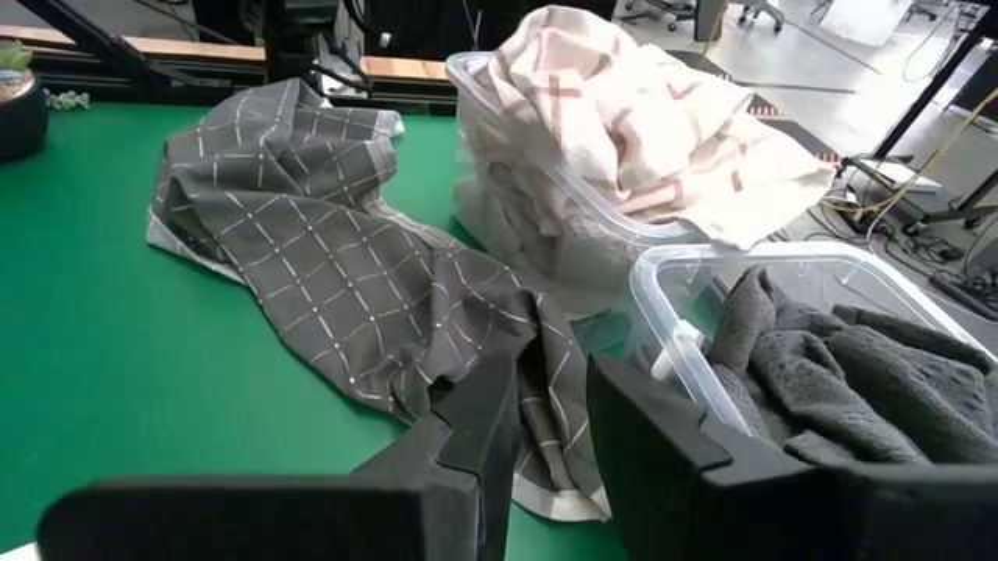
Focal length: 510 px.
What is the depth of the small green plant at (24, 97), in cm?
42.1
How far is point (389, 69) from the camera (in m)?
0.705
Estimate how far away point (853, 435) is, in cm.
21.3
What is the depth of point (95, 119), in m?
0.504
